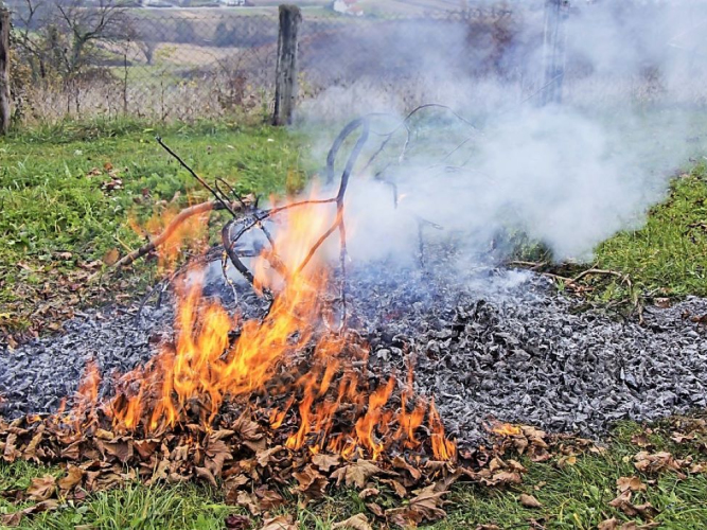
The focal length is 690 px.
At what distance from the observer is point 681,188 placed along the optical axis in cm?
754

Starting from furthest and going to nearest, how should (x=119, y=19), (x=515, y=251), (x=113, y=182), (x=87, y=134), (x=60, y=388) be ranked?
(x=119, y=19) → (x=87, y=134) → (x=113, y=182) → (x=515, y=251) → (x=60, y=388)

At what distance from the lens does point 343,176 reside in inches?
166

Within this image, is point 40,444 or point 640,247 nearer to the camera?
point 40,444

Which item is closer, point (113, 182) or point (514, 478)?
point (514, 478)

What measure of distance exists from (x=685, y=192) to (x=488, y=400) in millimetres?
4777

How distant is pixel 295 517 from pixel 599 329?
2.51 meters

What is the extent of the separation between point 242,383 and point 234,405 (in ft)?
0.49

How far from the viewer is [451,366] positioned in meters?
4.05

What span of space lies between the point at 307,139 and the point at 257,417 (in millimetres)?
7067

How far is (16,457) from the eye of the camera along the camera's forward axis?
11.2ft

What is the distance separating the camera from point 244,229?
437 cm

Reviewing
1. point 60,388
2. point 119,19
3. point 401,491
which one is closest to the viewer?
point 401,491

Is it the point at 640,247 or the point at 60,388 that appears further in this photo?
the point at 640,247

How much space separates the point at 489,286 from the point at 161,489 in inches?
111

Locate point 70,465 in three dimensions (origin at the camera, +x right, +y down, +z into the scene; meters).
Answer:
(-1.36, 0.96, 3.35)

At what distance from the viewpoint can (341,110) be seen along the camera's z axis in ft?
37.2

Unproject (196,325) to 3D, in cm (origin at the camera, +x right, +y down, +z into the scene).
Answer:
(-96, 37, 427)

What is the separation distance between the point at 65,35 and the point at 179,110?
8.96ft

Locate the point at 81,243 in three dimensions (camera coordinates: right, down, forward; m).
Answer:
(-2.43, -0.19, 6.23)

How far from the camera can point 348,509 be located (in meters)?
3.13

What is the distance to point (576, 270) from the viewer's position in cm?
563

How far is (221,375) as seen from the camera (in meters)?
3.80
